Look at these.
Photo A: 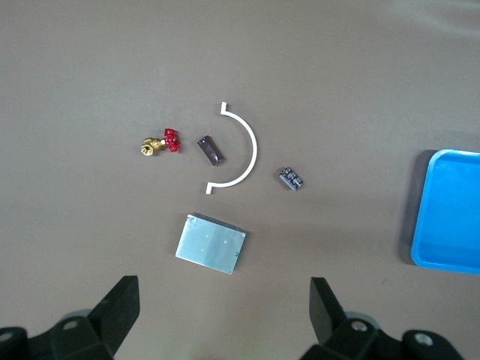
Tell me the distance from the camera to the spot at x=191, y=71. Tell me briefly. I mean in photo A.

I'd say 61.9 cm.

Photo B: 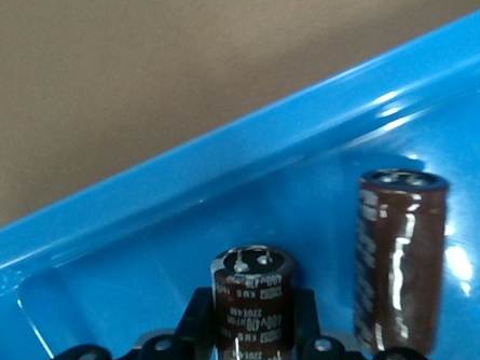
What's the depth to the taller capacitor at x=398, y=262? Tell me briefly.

The depth is 12.8 cm.

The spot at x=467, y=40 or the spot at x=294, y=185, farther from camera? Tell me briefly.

The spot at x=294, y=185, it's more distant.

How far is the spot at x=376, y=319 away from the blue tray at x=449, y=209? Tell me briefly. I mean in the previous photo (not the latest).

Roughly 30.4 cm in a straight line.

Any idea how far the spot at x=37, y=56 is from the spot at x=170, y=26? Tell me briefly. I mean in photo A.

My estimate is 29.4 cm.

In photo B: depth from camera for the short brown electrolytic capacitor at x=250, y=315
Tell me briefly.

I'd estimate 13.5 cm.

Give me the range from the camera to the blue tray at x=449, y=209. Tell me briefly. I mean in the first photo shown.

Somewhere near 64.8 cm.

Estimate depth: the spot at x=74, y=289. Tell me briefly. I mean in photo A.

Estimated at 67.6 cm.

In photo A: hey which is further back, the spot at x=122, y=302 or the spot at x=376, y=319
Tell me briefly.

The spot at x=376, y=319 is the farther one.

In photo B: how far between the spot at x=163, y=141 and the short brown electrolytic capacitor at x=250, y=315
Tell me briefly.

They're about 7.2 cm apart.

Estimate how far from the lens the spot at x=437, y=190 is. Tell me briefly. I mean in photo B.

12.2 cm from the camera.

